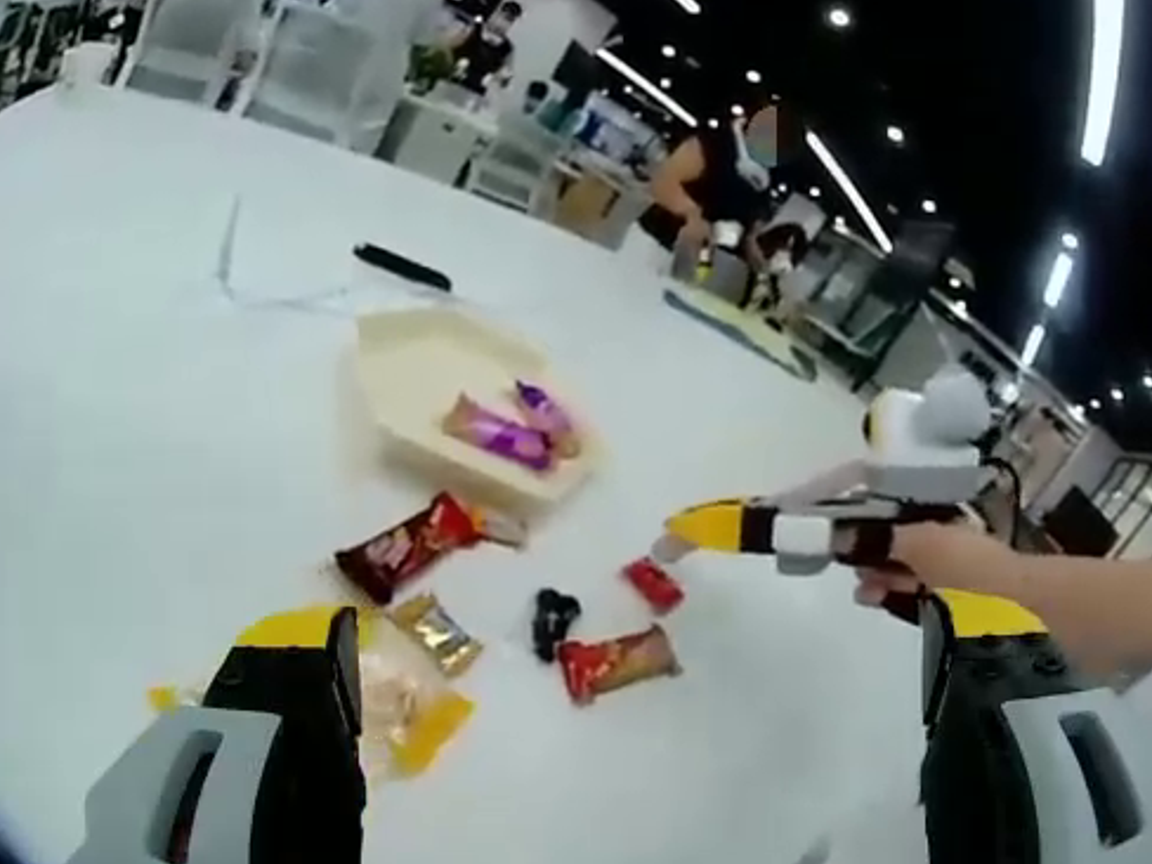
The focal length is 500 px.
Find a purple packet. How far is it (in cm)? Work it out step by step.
Pixel: (494, 433)
Endpoints: (448, 411), (550, 460)
Apparent span = √((550 − 448)² + (460 − 411)²) = 113 px
Actual span ≈ 8.2 cm
Distance from the camera = focal length × actual span ÷ apparent span = 500 × 8.2 ÷ 113 = 36.3 cm
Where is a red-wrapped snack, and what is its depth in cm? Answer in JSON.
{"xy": [390, 560], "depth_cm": 21.4}
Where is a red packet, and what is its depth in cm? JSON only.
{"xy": [605, 666], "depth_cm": 23.2}
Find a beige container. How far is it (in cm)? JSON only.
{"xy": [421, 360], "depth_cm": 38.2}
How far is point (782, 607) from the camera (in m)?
0.387
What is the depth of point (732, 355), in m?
1.076
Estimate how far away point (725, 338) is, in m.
1.193
